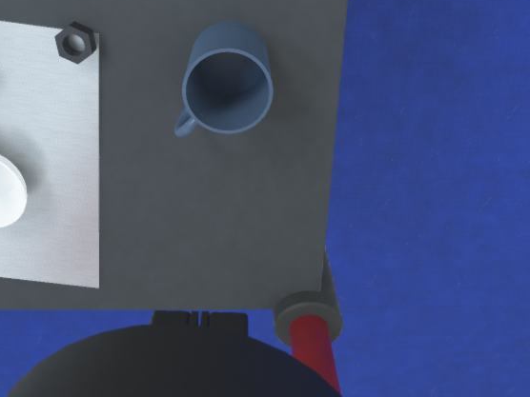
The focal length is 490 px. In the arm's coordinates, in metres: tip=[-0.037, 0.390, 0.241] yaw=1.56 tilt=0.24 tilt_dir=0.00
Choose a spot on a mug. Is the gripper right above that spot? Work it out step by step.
Mug: at (226, 81)
Spot straight below the gripper: (225, 49)
Error right in the image: about -0.001 m
Error up in the image: about -0.058 m
Image right, in the arm's axes = (cos(yaw), sin(yaw)) = (cos(1.56), sin(1.56)) = (0.011, 1.000)
Image up, in the arm's axes = (-sin(yaw), cos(yaw)) = (-1.000, 0.011)
Move = error right * image right + error up * image up = -0.001 * (0.011, 1.000) + (-0.058) * (-1.000, 0.011) = (0.058, -0.002) m
Target = tip + move = (-0.037, 0.390) + (0.058, -0.002) = (0.021, 0.388) m
Distance to move = sqrt(0.058^2 + (-0.002)^2) = 0.058 m
Lined up (within 0.02 m)? 0.058 >= 0.02, so no
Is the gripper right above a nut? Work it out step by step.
Nut: at (67, 48)
Spot straight below the gripper: (225, 49)
Error right in the image: about -0.153 m
Error up in the image: about -0.024 m
Image right, in the arm's axes = (cos(yaw), sin(yaw)) = (cos(1.56), sin(1.56)) = (0.011, 1.000)
Image up, in the arm's axes = (-sin(yaw), cos(yaw)) = (-1.000, 0.011)
Move = error right * image right + error up * image up = -0.153 * (0.011, 1.000) + (-0.024) * (-1.000, 0.011) = (0.022, -0.153) m
Target = tip + move = (-0.037, 0.390) + (0.022, -0.153) = (-0.015, 0.237) m
Distance to move = sqrt(0.022^2 + (-0.153)^2) = 0.155 m
Lined up (within 0.02 m)? 0.155 >= 0.02, so no
